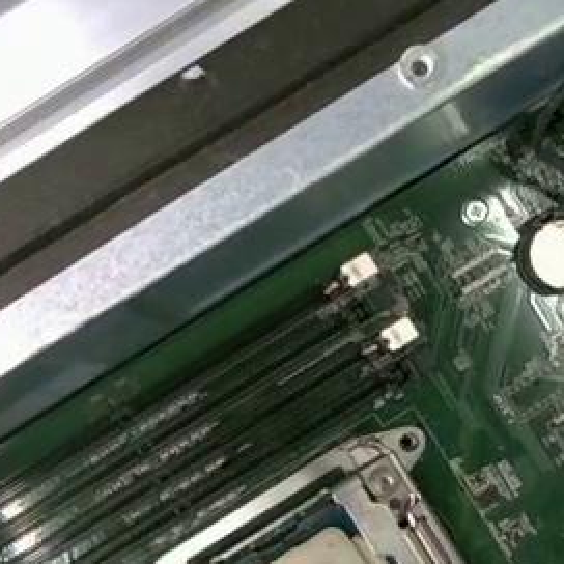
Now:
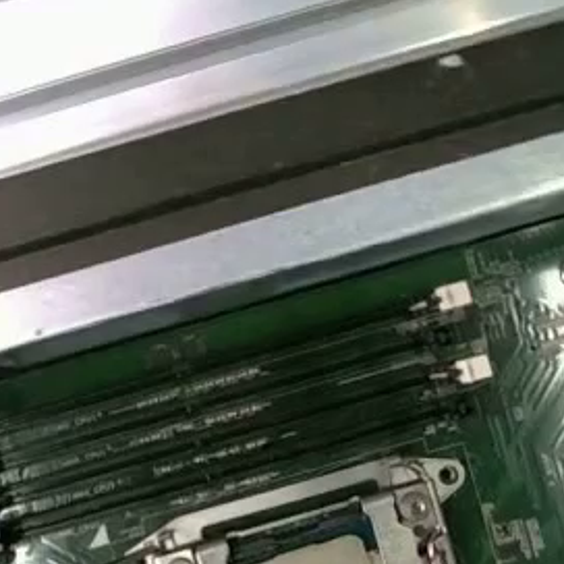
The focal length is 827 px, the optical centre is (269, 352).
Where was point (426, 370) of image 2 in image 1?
[357, 347]
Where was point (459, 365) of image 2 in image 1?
[384, 334]
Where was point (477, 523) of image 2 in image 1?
[450, 480]
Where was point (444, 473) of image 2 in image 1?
[405, 441]
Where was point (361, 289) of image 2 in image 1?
[273, 287]
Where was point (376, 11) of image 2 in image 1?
[217, 14]
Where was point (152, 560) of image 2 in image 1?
out of view
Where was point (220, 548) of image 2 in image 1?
out of view
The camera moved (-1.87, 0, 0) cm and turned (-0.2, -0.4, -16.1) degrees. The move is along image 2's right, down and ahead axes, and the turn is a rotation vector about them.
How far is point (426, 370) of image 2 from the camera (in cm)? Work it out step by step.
Same point in image 1: (357, 347)
Lens distortion: small
With the camera's turn undone = (357, 347) rotated by (0.2, 0.4, 16.1) degrees = (361, 370)
Parallax in x = 361 - 426 = -65 px
Pixels from centre = 361 - 269 = 92 px
Depth = (focal length * move right - pixels from centre * move ahead) / parallax = (827 * (-1.87) - 92 * 0) / (-65) = (-1546.49 - 0) / (-65) = -1546.49 / (-65) = 23.8 cm
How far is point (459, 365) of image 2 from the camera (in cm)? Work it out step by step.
Same point in image 1: (384, 334)
Lens distortion: small
With the camera's turn undone = (384, 334) rotated by (0.2, 0.4, 16.1) degrees = (391, 365)
Parallax in x = 391 - 459 = -68 px
Pixels from centre = 391 - 269 = 122 px
Depth = (focal length * move right - pixels from centre * move ahead) / parallax = (827 * (-1.87) - 122 * 0) / (-68) = (-1546.49 - 0) / (-68) = -1546.49 / (-68) = 22.7 cm
